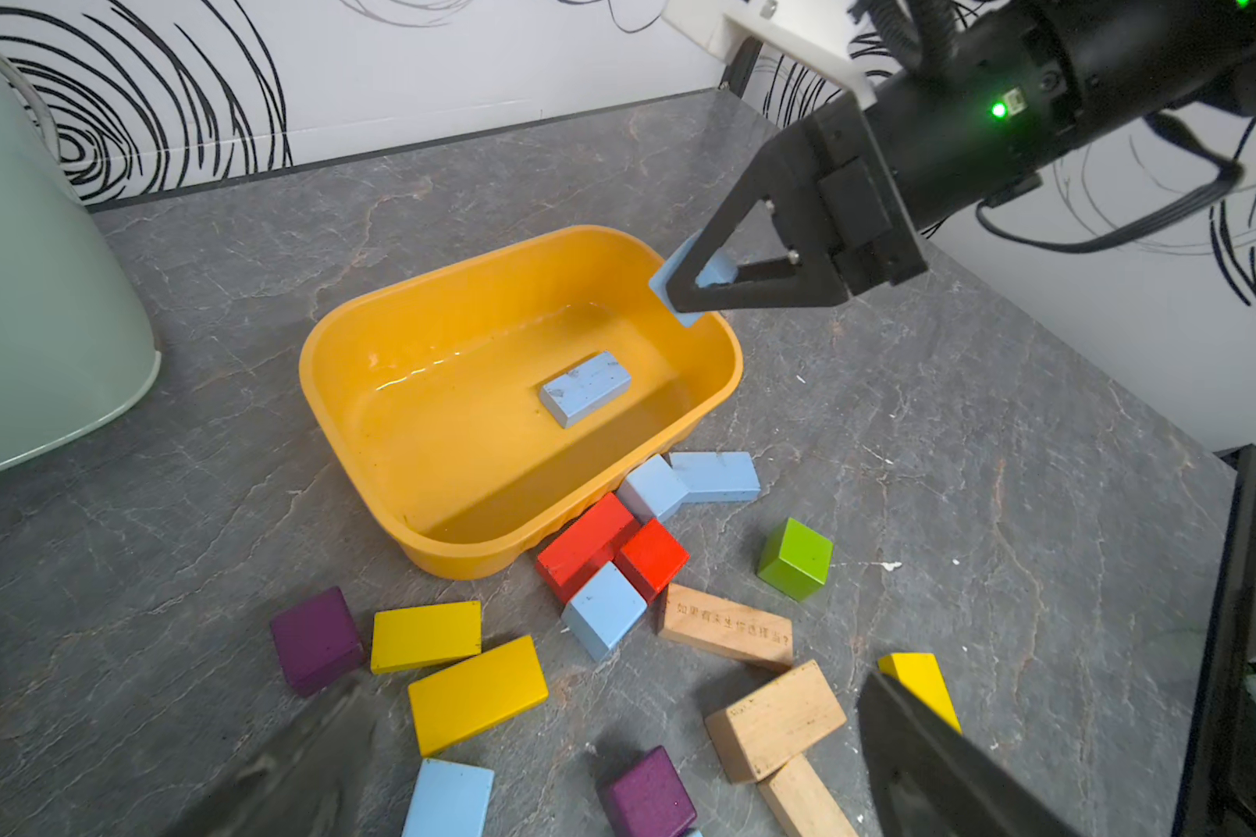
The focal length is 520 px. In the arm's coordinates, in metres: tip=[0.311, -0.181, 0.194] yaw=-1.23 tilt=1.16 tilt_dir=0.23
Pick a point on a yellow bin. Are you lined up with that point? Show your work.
Yellow bin: at (427, 362)
Going straight down, the gripper lands at: (509, 774)
Gap right in the image ≈ -0.081 m
Gap up in the image ≈ 0.212 m
Image right, in the arm's axes = (cos(yaw), sin(yaw)) = (cos(-1.23), sin(-1.23)) = (0.334, -0.942)
Image up, in the arm's axes = (-sin(yaw), cos(yaw)) = (0.942, 0.334)
Move = gap right × image right + gap up × image up = -0.081 × (0.334, -0.942) + 0.212 × (0.942, 0.334) = (0.173, 0.147) m
Goal = tip + move = (0.311, -0.181) + (0.173, 0.147) = (0.484, -0.034) m
Length of the move = √(0.173² + 0.147²) = 0.227 m
Lined up (within 0.02 m)? 0.227 ≥ 0.02, so no
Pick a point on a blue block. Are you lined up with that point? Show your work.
Blue block: at (453, 788)
Going straight down, the gripper lands at: (509, 774)
Gap right in the image ≈ -0.024 m
Gap up in the image ≈ -0.007 m
Image right, in the arm's axes = (cos(yaw), sin(yaw)) = (cos(-1.23), sin(-1.23)) = (0.334, -0.942)
Image up, in the arm's axes = (-sin(yaw), cos(yaw)) = (0.942, 0.334)
Move = gap right × image right + gap up × image up = -0.024 × (0.334, -0.942) + (-0.007) × (0.942, 0.334) = (-0.015, 0.020) m
Goal = tip + move = (0.311, -0.181) + (-0.015, 0.020) = (0.296, -0.161) m
Length of the move = √((-0.015)² + 0.020²) = 0.025 m
Lined up (within 0.02 m)? 0.025 ≥ 0.02, so no
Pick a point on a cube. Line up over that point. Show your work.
Cube: at (318, 642)
Going straight down, the gripper lands at: (509, 774)
Gap right in the image ≈ -0.091 m
Gap up in the image ≈ 0.041 m
Image right, in the arm's axes = (cos(yaw), sin(yaw)) = (cos(-1.23), sin(-1.23)) = (0.334, -0.942)
Image up, in the arm's axes = (-sin(yaw), cos(yaw)) = (0.942, 0.334)
Move = gap right × image right + gap up × image up = -0.091 × (0.334, -0.942) + 0.041 × (0.942, 0.334) = (0.008, 0.099) m
Goal = tip + move = (0.311, -0.181) + (0.008, 0.099) = (0.319, -0.082) m
Length of the move = √(0.008² + 0.099²) = 0.099 m
Lined up before the move (within 0.02 m)? 0.099 ≥ 0.02, so no
